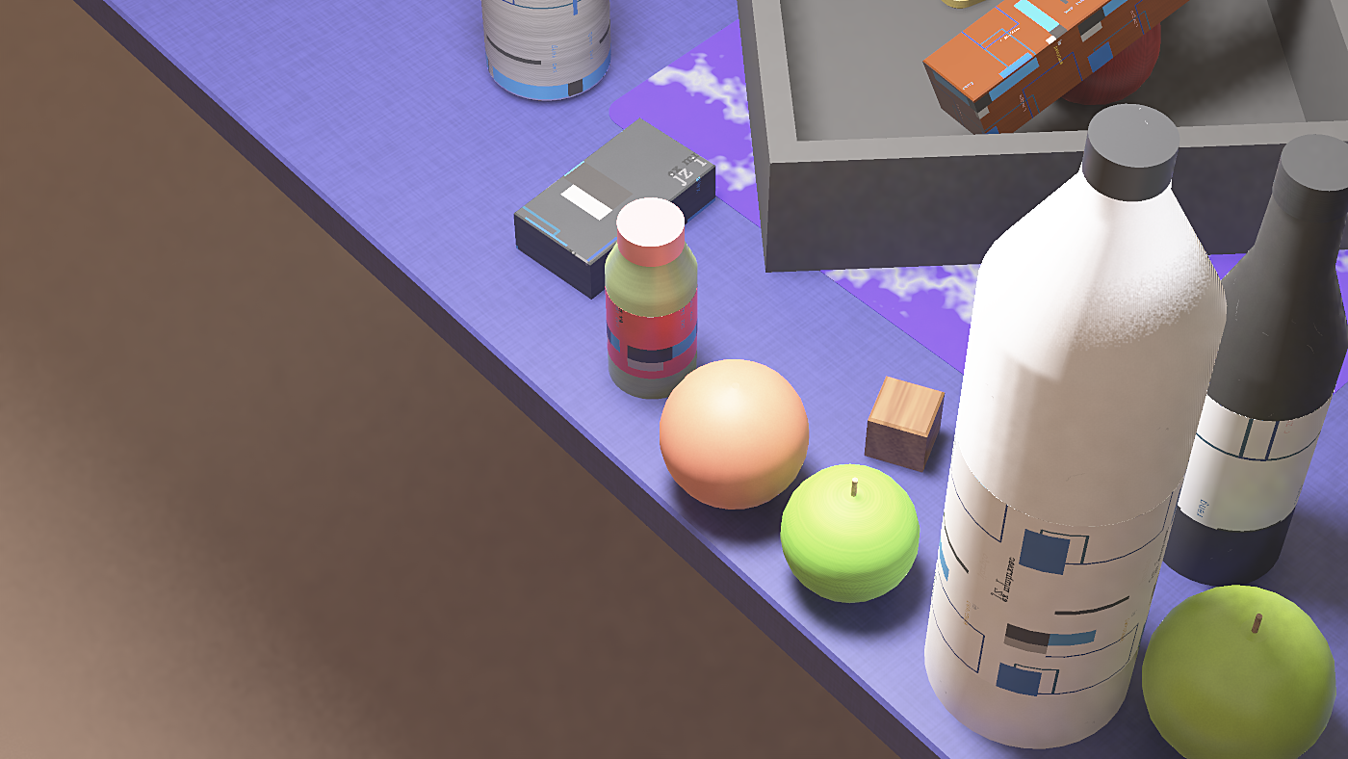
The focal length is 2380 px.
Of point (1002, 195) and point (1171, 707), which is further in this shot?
point (1002, 195)

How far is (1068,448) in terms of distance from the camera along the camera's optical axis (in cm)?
84.1

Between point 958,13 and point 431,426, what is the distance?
0.970 meters

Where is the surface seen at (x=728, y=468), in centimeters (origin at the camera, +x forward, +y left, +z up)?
(102.8, -2.3, -3.8)

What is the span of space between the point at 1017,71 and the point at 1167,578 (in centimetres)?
25.3

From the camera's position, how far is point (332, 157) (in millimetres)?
1217

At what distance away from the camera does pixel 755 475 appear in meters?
1.031

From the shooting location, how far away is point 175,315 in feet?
7.325

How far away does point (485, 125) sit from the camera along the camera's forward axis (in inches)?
48.52

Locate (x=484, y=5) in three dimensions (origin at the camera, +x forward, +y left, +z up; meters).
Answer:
(1.214, 0.096, 0.191)

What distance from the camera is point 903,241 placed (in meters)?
1.153

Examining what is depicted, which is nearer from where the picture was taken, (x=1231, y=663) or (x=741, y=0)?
(x=1231, y=663)

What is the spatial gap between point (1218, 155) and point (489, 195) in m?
0.358

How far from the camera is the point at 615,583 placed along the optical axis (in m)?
2.035

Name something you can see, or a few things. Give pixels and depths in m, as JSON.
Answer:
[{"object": "bottle", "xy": [651, 300], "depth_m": 1.062}, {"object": "box", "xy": [597, 195], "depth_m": 1.164}]

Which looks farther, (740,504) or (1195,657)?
(740,504)

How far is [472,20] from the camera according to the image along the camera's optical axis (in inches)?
50.58

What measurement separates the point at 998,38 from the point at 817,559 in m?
0.292
